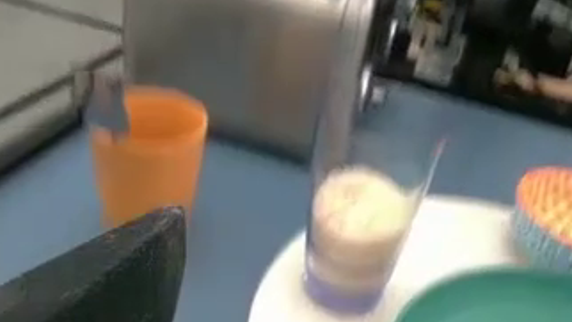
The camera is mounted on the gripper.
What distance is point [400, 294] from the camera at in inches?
about 17.4in
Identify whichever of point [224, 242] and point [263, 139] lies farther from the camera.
point [263, 139]
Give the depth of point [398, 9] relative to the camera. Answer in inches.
about 25.5in
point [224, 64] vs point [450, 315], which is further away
point [224, 64]
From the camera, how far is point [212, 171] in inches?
about 21.6in
